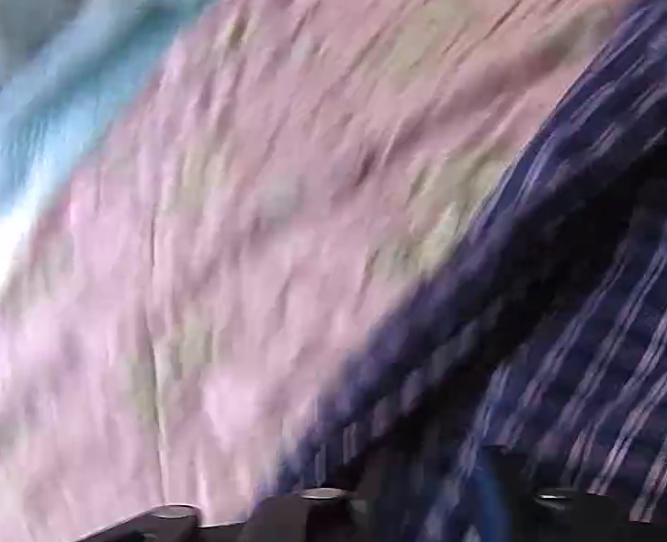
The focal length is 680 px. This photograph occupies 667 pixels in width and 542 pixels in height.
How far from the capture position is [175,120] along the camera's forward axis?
43.1cm

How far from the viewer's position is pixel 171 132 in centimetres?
42.3

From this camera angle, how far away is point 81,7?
64.1 centimetres

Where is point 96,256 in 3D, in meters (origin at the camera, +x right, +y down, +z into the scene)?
(-0.142, -0.010, 0.393)

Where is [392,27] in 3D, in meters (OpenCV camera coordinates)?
(0.028, -0.127, 0.340)

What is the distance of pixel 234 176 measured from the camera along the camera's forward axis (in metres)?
0.344

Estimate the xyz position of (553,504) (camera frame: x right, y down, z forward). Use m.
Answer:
(0.031, 0.034, 0.091)

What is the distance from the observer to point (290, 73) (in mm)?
374

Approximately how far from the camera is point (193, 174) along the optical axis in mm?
374

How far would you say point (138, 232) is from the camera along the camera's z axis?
1.235ft

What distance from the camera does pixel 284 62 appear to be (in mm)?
386

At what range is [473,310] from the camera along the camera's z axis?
8.06 inches
